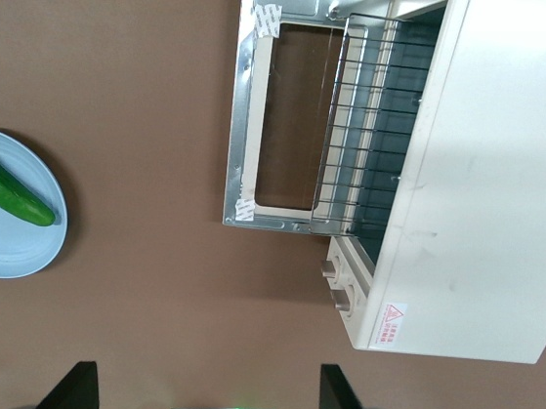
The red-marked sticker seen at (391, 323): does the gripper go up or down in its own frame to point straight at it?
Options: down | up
down
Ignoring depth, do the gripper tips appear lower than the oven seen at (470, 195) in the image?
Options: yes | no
yes
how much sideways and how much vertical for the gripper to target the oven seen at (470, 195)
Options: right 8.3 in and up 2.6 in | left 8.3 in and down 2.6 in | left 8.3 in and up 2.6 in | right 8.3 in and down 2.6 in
right 8.3 in and up 2.6 in
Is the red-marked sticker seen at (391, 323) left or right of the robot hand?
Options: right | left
right
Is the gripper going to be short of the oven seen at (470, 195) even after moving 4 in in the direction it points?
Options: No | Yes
Yes
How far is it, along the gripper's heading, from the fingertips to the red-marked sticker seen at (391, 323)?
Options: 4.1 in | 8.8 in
8.8 in
